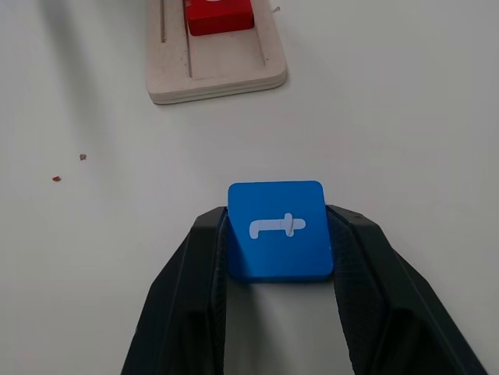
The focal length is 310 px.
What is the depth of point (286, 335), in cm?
9.3
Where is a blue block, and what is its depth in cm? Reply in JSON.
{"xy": [279, 242], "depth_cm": 9.0}
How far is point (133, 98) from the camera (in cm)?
13.8
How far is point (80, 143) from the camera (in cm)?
12.8
